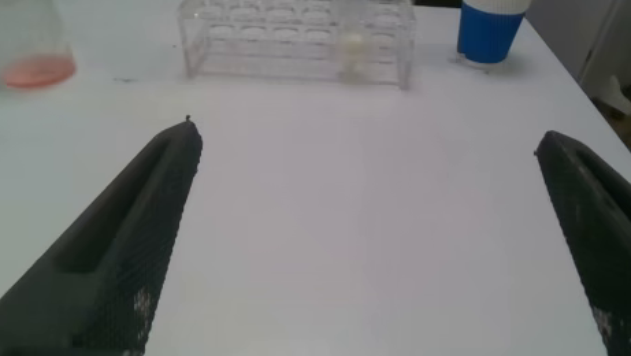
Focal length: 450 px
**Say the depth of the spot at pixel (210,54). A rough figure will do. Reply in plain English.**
From the viewpoint of this photo, the spot at pixel (210,54) is 479 mm away.

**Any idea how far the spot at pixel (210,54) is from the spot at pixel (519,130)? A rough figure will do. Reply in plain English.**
distance from the spot at pixel (210,54) to the spot at pixel (519,130) is roughly 327 mm

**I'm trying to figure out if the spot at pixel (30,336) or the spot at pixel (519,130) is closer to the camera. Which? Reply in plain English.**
In the comparison between the spot at pixel (30,336) and the spot at pixel (519,130), the closer to the camera is the spot at pixel (30,336).

